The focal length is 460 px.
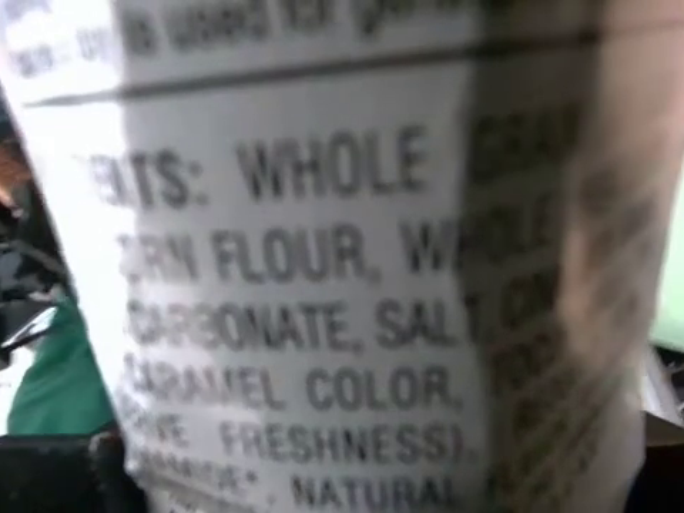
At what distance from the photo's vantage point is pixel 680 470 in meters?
0.05

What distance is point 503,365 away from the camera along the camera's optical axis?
0.175 ft

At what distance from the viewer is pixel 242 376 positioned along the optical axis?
0.05 meters

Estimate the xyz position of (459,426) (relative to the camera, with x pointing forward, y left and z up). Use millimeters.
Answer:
(53, -13, -19)

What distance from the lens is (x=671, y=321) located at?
370 millimetres

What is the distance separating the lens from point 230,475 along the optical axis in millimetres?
53

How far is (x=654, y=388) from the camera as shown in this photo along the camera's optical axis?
37.6 cm

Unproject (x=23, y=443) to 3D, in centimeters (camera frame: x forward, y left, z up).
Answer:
(3.4, 2.4, -1.4)

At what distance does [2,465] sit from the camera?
0.111 ft

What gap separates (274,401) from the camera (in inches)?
2.02

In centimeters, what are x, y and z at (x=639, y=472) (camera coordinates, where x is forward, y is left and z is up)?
(5.3, -3.3, -2.4)

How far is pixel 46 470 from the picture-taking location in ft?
0.11
